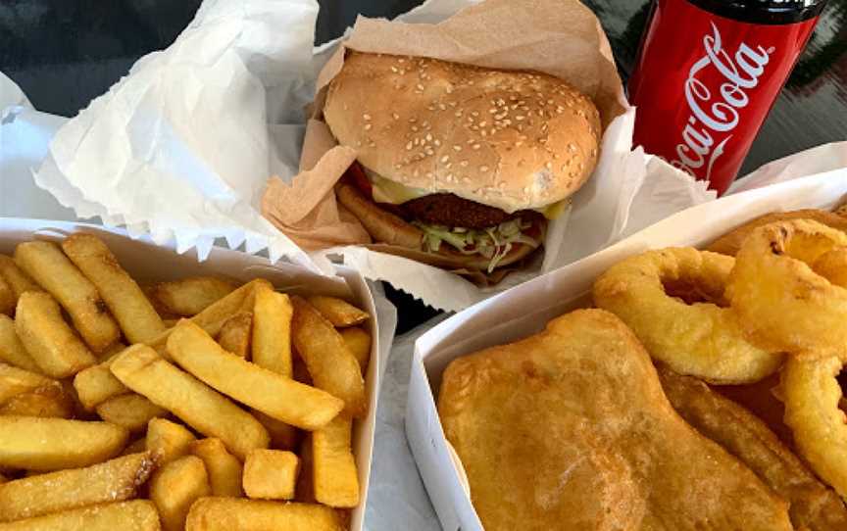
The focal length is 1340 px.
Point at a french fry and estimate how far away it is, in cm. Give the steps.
Position in the image: (250, 381)
Edge pixels: (168, 340), (330, 418)
Apparent span = √((330 - 168)² + (418 - 340)²) = 180 px
Physical span ≈ 6.5 cm
Distance = focal length × physical span / apparent span = 1340 × 6.5 / 180 = 48.4 cm
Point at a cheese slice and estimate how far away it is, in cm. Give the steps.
Position in the image: (410, 192)
Edge pixels: (371, 184), (565, 210)
Apparent span = √((565 - 371)² + (210 - 184)²) = 196 px
Physical span ≈ 8.6 cm
Distance = focal length × physical span / apparent span = 1340 × 8.6 / 196 = 58.8 cm
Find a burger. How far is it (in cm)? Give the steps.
Position in the image: (459, 156)
Edge pixels: (329, 128), (586, 177)
Apparent span = √((586 - 329)² + (177 - 128)²) = 262 px
Physical span ≈ 11.3 cm
Distance = focal length × physical span / apparent span = 1340 × 11.3 / 262 = 57.8 cm
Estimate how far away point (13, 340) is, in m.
0.504
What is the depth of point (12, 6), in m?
0.696
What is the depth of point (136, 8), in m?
0.705
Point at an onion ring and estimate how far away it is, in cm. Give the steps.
Position in the image: (682, 320)
Edge pixels: (618, 264), (767, 375)
Apparent span = √((767 - 618)² + (375 - 264)²) = 186 px
Physical span ≈ 7.2 cm
Distance = focal length × physical span / apparent span = 1340 × 7.2 / 186 = 51.9 cm
